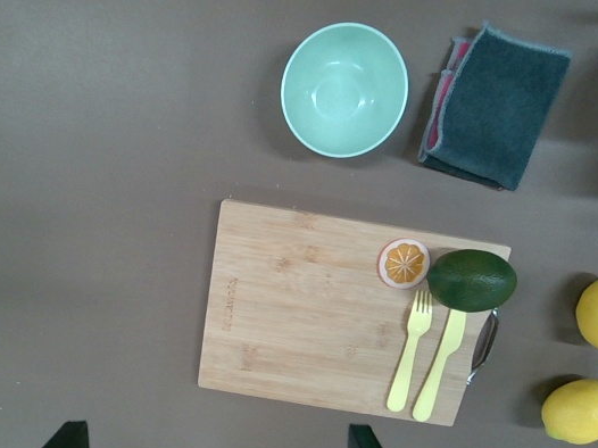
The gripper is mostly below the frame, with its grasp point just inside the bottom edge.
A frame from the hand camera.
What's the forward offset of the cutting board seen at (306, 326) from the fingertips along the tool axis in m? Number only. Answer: 0.362
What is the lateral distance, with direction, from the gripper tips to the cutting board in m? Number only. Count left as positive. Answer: -0.080
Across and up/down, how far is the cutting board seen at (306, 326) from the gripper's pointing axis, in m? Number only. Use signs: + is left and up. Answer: [-0.080, -0.045]
